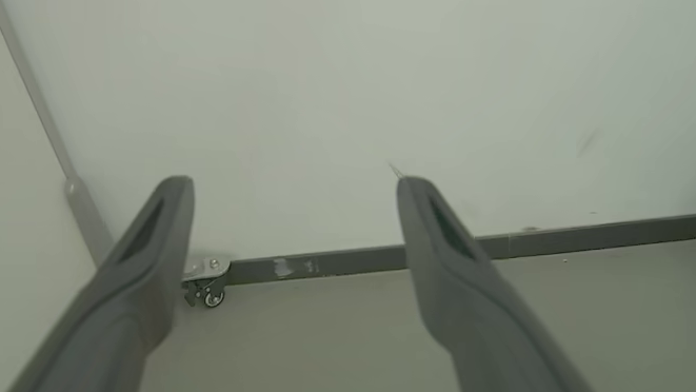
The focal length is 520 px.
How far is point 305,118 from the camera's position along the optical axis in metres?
0.724

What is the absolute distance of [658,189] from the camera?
79.6cm

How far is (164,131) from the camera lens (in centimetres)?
72.8

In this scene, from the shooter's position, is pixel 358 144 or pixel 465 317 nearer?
pixel 465 317

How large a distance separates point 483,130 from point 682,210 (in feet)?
1.153

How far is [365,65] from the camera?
2.249ft

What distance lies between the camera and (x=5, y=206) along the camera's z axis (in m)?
0.601

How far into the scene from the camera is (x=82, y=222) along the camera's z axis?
0.742 metres

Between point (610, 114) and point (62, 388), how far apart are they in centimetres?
79.0

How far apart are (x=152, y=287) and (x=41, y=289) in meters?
0.689

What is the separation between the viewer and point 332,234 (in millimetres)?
830

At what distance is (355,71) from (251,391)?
456 mm

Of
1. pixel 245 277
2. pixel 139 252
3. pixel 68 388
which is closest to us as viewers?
pixel 68 388

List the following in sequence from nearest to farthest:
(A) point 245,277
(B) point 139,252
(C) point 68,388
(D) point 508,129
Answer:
(C) point 68,388
(B) point 139,252
(D) point 508,129
(A) point 245,277

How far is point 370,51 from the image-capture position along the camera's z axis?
0.675 meters

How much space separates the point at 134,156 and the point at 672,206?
0.825m

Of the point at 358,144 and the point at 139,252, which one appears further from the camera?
the point at 358,144

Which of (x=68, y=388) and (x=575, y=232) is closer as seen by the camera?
(x=68, y=388)

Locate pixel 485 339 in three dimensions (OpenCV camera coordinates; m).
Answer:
(0.018, 0.019, 0.070)

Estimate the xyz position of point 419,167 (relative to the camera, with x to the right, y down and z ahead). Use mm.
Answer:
(105, -44, 767)

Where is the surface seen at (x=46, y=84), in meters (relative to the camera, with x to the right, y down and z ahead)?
(-0.432, -0.159, 0.686)

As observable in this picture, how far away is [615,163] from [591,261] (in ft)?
0.526

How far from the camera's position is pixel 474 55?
0.680 meters
